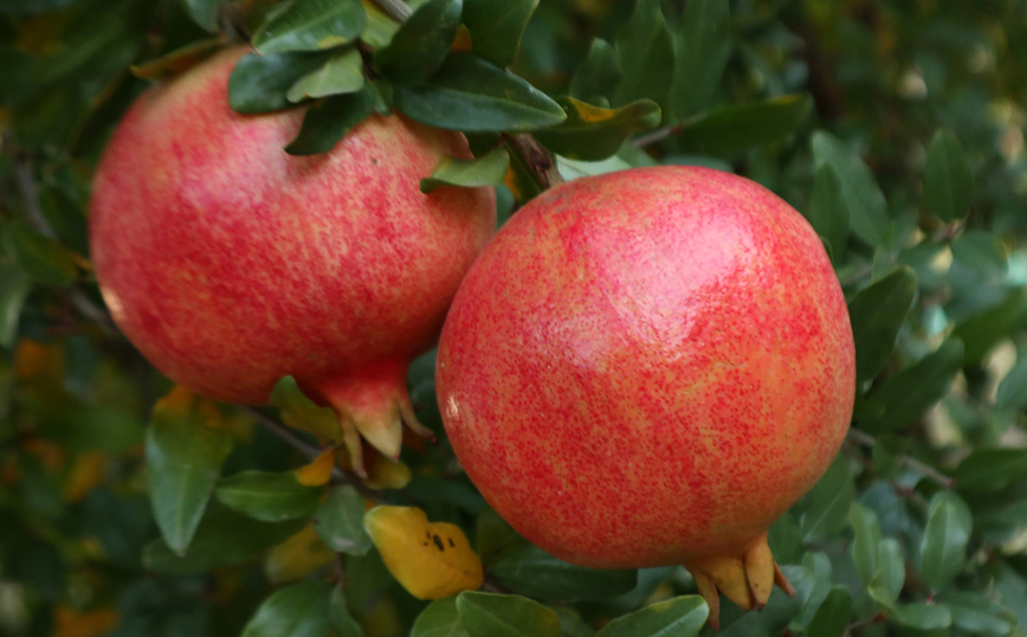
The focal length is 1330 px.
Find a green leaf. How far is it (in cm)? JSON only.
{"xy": [478, 100], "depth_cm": 30.0}
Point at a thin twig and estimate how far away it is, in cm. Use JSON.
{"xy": [905, 459], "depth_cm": 36.5}
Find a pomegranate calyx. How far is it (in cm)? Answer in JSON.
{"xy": [738, 578], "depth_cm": 29.4}
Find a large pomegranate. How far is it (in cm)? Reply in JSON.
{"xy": [650, 373], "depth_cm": 26.4}
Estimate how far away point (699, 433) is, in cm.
26.4
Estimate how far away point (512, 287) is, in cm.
28.1
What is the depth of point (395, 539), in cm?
30.3
